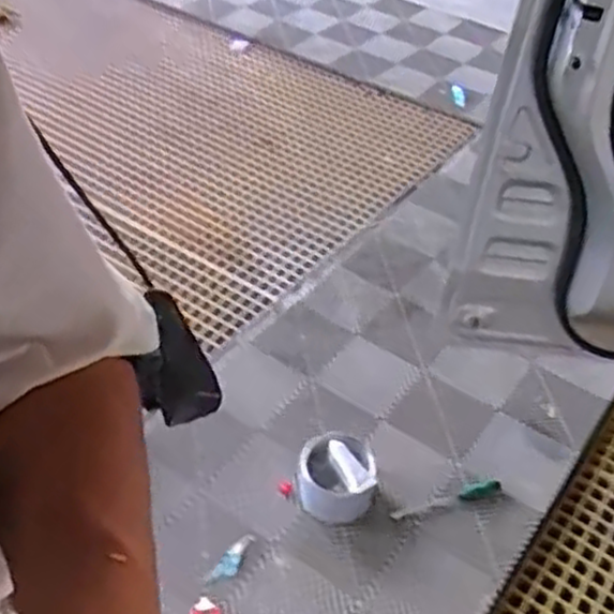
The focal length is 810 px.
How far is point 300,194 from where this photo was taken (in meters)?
2.586

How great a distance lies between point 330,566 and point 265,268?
0.926m

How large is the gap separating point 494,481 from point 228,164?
157.2cm

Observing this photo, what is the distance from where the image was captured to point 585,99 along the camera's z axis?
1.224 metres

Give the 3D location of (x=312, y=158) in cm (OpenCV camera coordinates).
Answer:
(1.8, -50.7, 275.7)

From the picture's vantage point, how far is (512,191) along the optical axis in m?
1.352

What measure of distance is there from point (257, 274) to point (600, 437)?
0.975 metres

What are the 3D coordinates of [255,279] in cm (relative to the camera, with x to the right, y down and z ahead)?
(-14.1, -7.7, 223.0)

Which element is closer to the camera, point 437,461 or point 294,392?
point 437,461

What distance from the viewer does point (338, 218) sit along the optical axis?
242.3 centimetres

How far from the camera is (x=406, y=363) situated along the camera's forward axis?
1.913 meters

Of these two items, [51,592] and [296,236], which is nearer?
[51,592]

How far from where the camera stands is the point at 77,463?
1.121ft

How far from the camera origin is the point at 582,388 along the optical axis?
1.881 meters

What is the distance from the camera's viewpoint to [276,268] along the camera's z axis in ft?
7.374

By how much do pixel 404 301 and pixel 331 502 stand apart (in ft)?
2.130

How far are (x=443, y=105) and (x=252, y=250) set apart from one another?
3.211 ft

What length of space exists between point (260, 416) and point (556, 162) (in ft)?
2.734

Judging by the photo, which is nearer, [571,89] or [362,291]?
[571,89]

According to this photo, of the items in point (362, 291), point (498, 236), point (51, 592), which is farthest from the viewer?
point (362, 291)

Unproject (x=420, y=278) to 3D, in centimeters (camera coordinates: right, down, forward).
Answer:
(29.7, -7.6, 213.2)

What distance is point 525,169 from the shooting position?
1.361 metres

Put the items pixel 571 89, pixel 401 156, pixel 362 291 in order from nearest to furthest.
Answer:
pixel 571 89
pixel 362 291
pixel 401 156
